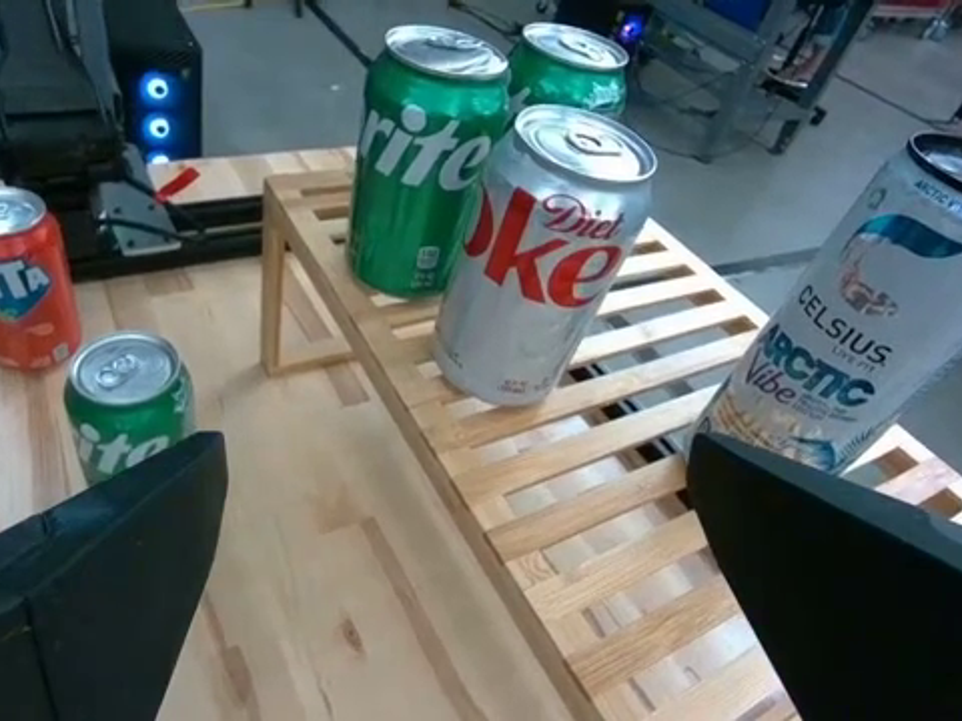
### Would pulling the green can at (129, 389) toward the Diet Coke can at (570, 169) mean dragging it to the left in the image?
no

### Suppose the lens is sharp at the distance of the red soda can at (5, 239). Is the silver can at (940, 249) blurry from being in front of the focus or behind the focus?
in front of the focus

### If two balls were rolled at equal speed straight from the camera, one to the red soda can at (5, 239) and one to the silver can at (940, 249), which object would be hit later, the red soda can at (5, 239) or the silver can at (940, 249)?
the red soda can

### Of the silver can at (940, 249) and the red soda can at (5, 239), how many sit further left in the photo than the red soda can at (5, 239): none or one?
none

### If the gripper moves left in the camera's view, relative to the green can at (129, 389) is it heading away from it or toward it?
toward it

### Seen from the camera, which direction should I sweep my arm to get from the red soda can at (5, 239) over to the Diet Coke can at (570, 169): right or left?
right

